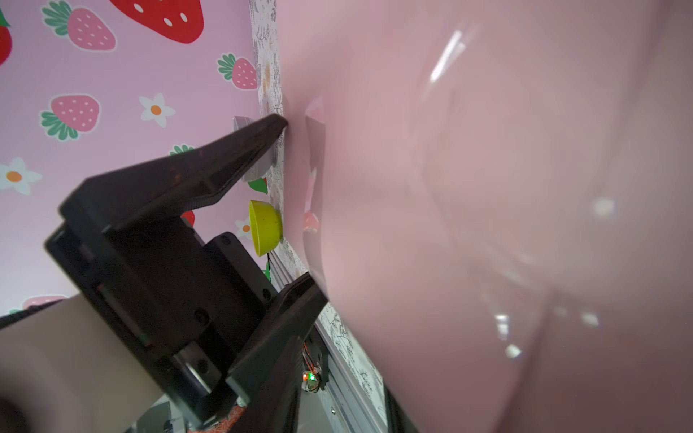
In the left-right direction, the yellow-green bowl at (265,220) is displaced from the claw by 14.7 centimetres left.
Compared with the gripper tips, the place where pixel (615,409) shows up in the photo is lower.
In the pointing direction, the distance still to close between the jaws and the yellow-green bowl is 35.9 centimetres.
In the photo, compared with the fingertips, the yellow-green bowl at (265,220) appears higher.
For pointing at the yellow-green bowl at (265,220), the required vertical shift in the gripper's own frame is down.
